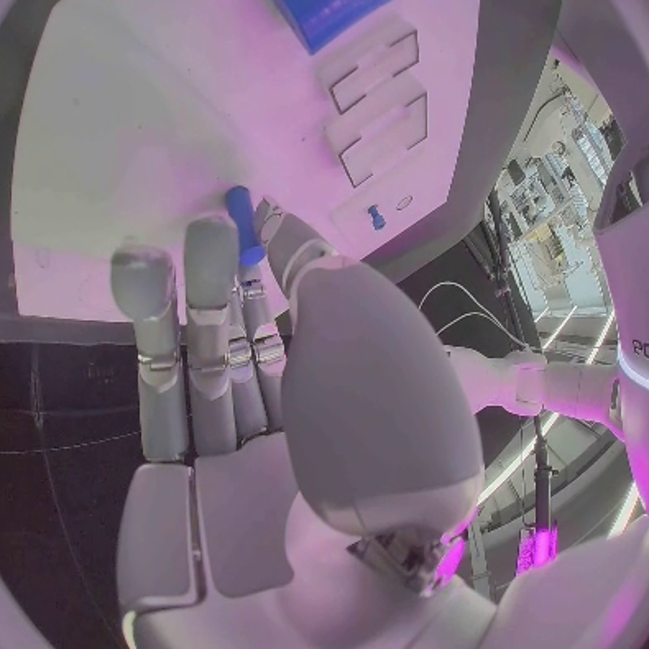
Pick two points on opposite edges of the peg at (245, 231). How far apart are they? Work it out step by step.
Real size ≈ 4.3 cm
Edges: (234, 188), (254, 264)
Apparent size = √((254 - 234)² + (264 - 188)²) = 79 px
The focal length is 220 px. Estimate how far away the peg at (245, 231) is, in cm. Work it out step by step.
Depth = focal length · real size / apparent size = 220 · 4.3 / 79 = 12.0 cm
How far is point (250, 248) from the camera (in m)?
0.122
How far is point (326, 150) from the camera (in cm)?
14.6
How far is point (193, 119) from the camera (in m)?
0.090
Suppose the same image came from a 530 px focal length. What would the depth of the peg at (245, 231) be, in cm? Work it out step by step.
Depth = focal length · real size / apparent size = 530 · 4.3 / 79 = 28.8 cm
